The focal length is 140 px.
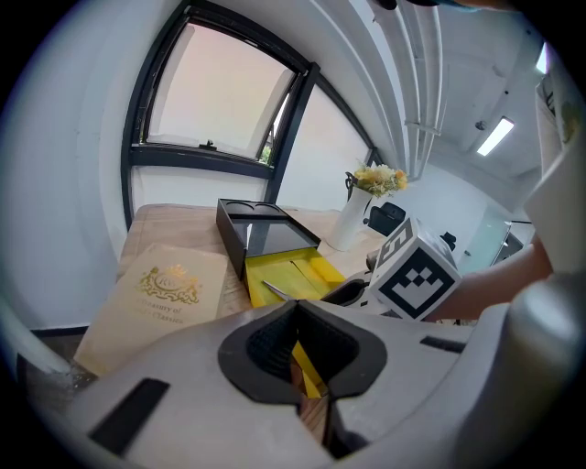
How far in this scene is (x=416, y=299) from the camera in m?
0.091

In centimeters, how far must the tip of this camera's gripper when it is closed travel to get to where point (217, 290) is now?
13.1

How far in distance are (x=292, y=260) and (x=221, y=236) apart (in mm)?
202

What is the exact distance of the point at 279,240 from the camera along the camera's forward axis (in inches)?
12.72

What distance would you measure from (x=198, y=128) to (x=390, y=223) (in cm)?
204.9

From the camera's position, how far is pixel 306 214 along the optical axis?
2.622ft

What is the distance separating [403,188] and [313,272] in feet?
1.199

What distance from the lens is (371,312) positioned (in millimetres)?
125

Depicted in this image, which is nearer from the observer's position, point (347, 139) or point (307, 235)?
point (307, 235)

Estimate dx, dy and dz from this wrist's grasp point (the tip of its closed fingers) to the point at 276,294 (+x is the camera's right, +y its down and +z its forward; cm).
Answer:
(-4.1, 6.0, 13.7)

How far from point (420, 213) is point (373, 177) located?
3.692 metres

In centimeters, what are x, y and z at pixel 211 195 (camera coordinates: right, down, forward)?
(-52.6, -24.7, 78.8)

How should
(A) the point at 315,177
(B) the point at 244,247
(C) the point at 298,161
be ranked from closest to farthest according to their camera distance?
(B) the point at 244,247
(C) the point at 298,161
(A) the point at 315,177

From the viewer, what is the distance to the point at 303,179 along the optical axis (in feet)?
4.134

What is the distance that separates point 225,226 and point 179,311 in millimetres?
218

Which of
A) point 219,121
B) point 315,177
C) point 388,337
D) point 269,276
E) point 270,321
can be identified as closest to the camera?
point 388,337

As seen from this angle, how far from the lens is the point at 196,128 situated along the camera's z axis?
0.623m

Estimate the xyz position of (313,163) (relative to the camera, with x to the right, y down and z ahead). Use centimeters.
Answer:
(18.3, -68.2, 124.0)

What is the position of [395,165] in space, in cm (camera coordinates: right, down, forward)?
(200.2, -137.7, 223.6)

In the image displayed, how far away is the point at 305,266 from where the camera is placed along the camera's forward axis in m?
0.353

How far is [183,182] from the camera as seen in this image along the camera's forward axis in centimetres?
62.7

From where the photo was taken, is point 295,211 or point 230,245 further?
point 295,211

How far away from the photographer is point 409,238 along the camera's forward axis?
0.100 metres

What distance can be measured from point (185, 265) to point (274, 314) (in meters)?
0.188

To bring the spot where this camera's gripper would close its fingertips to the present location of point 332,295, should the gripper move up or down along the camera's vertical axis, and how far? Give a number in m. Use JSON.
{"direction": "down", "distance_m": 0.049}

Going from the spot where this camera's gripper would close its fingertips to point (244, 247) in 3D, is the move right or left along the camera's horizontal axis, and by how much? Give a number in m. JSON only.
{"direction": "left", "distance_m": 0.092}
